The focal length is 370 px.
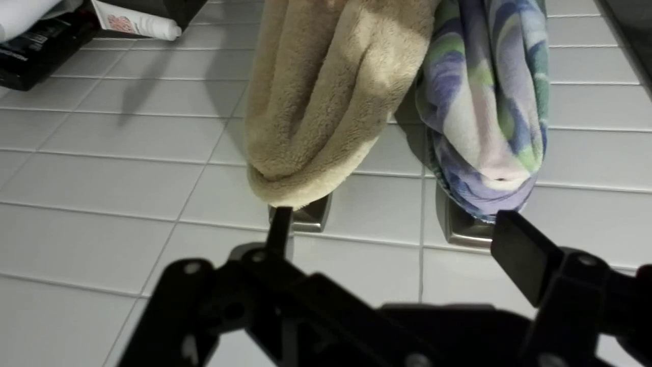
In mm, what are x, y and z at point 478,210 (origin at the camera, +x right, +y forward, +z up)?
(109, 269, -19)

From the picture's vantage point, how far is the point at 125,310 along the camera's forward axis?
1.022 ft

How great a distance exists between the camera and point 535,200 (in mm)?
326

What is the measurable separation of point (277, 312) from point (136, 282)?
0.28 m

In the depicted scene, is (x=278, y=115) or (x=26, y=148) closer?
(x=278, y=115)

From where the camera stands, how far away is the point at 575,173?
338 millimetres

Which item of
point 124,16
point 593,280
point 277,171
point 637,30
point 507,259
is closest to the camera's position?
point 593,280

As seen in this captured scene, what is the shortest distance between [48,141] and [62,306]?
239mm

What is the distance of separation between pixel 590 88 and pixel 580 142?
0.09 metres

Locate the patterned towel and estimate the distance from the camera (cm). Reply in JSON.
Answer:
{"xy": [488, 92], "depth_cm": 27.3}

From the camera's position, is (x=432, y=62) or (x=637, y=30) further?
(x=637, y=30)

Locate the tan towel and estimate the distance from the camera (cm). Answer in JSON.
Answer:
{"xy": [326, 92], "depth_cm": 27.7}

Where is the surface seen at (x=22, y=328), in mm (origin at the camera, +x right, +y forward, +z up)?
(-255, 314, -122)

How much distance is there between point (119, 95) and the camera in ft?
1.65

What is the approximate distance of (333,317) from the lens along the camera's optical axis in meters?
0.08

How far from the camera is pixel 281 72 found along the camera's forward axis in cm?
29.0

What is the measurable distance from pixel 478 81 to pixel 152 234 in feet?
1.04

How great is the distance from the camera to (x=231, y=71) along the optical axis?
0.50 m

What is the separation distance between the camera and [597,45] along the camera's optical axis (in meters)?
0.45
